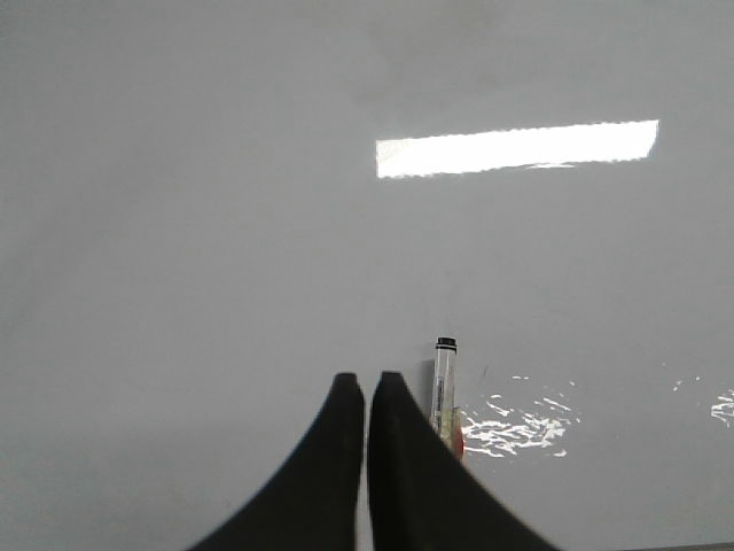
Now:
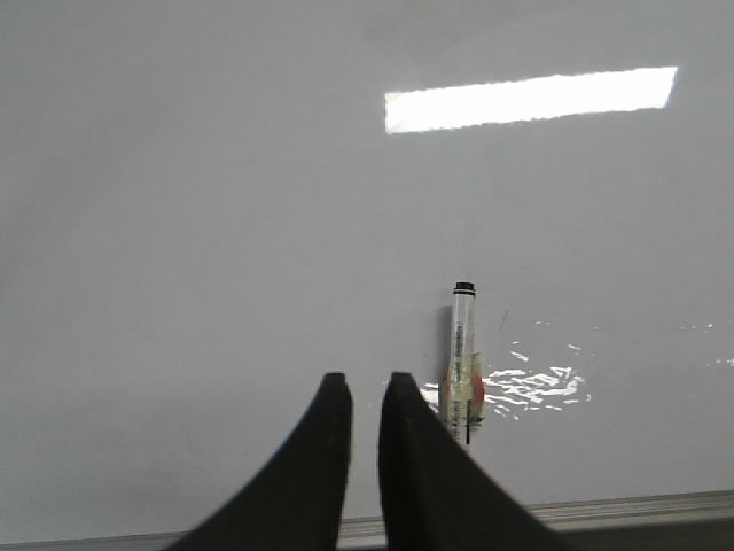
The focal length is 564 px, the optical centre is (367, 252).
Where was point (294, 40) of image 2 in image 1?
[288, 95]
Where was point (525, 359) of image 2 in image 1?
[504, 413]
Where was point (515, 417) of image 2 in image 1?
[493, 470]
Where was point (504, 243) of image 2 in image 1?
[485, 297]
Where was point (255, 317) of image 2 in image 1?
[241, 365]
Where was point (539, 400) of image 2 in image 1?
[516, 452]
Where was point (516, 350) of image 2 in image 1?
[495, 404]
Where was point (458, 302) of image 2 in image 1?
[439, 357]
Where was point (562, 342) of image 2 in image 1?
[539, 396]
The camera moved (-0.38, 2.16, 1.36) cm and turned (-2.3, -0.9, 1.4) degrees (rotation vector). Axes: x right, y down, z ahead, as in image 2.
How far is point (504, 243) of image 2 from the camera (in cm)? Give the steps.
Same point in image 1: (485, 297)
Lens distortion: small
Without the rotation = (485, 297) rotated by (2.3, 0.9, -1.4) degrees = (495, 271)
Parallax in y = 271 - 243 = 28 px
Pixels from centre = 271 - 252 = 19 px
Depth = (focal length * move down - pixels from centre * move ahead) / parallax = (564 * 2.16 - 19 * 1.36) / 28 = (1218.24 - 25.84) / 28 = 1192.4 / 28 = 42.6 cm
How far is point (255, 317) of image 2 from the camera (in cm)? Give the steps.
Same point in image 1: (241, 365)
Lens distortion: small
Without the rotation = (241, 365) rotated by (2.3, 0.9, -1.4) degrees = (254, 344)
Parallax in y = 344 - 317 = 27 px
Pixels from centre = 344 - 252 = 92 px
Depth = (focal length * move down - pixels from centre * move ahead) / parallax = (564 * 2.16 - 92 * 1.36) / 27 = (1218.24 - 125.12) / 27 = 1093.12 / 27 = 40.5 cm
